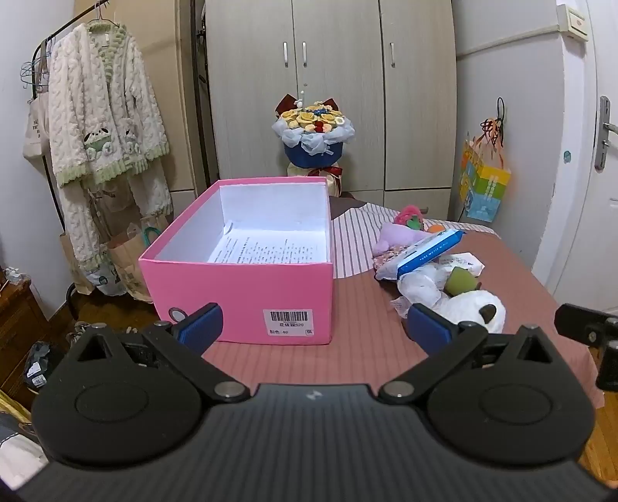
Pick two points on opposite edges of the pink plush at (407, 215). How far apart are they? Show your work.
True span ≈ 5.0 cm
Endpoints: (394, 217), (421, 213)
Apparent span = √((421 − 394)² + (217 − 213)²) = 27 px
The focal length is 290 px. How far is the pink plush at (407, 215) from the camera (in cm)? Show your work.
Depth = focal length × true span / apparent span = 290 × 5.0 / 27 = 53.7 cm
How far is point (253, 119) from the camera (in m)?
1.076
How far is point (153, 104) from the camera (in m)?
1.006
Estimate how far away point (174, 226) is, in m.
0.350
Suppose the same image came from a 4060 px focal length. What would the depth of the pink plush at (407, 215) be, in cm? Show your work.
Depth = focal length × true span / apparent span = 4060 × 5.0 / 27 = 751.9 cm
